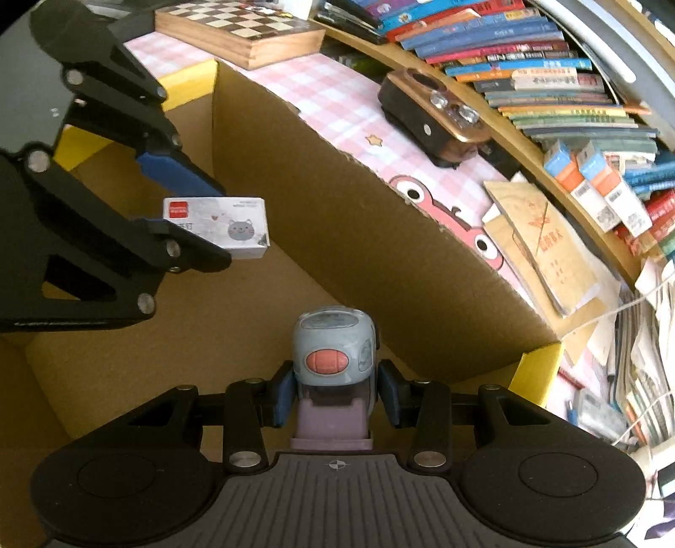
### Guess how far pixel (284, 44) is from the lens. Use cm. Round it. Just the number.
33

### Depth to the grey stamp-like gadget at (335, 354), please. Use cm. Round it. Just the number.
12

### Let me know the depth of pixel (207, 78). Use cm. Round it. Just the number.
13

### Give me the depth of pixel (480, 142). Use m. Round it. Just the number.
0.30

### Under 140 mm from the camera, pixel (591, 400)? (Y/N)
N

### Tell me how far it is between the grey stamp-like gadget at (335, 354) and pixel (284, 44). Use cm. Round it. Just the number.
42

